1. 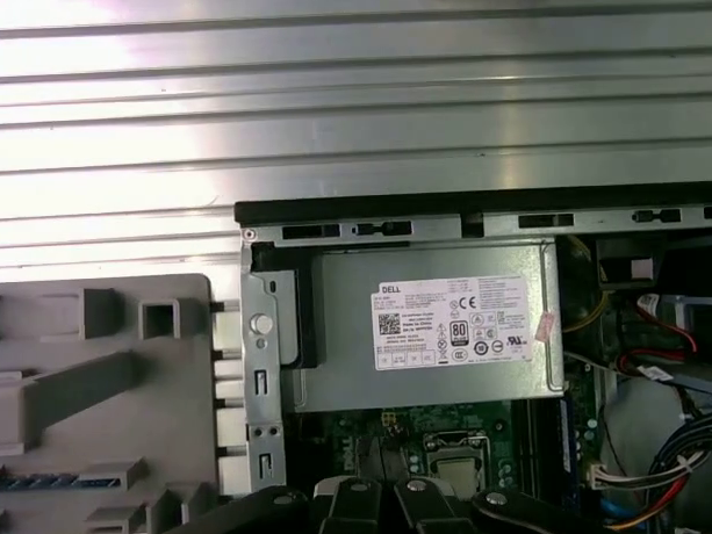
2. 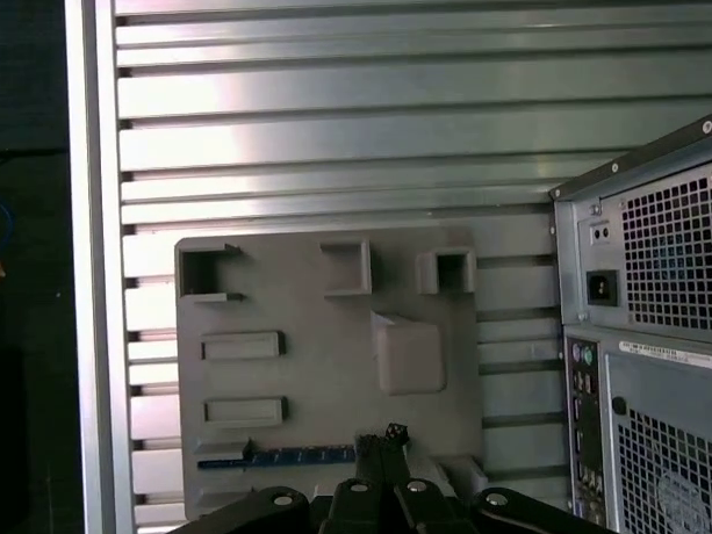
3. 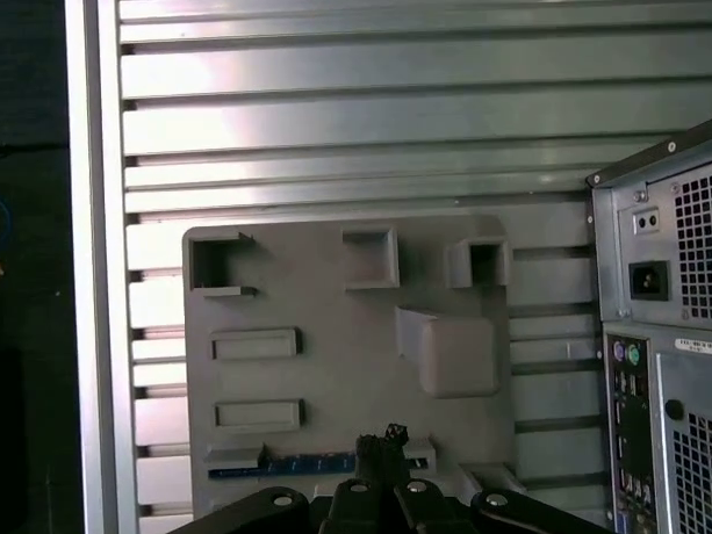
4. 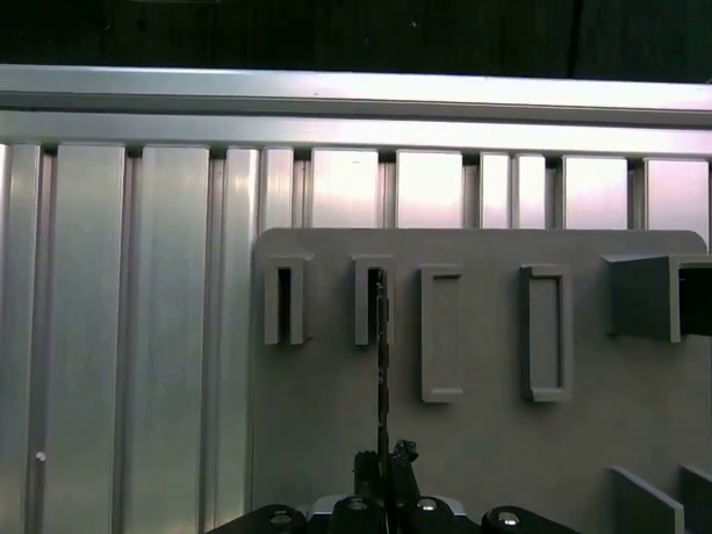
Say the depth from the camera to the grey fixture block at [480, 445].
About 0.205 m

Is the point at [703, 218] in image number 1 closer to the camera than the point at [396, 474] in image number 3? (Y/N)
N

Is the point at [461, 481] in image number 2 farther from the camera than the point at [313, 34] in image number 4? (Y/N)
N

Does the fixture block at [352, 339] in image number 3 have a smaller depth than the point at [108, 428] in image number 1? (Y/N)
Y

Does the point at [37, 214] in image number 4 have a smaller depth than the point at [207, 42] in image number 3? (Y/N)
Y

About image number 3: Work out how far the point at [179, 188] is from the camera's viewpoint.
About 0.315 m

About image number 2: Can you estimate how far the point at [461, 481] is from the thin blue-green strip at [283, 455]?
About 0.125 m

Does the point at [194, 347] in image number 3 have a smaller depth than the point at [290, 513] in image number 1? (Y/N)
N

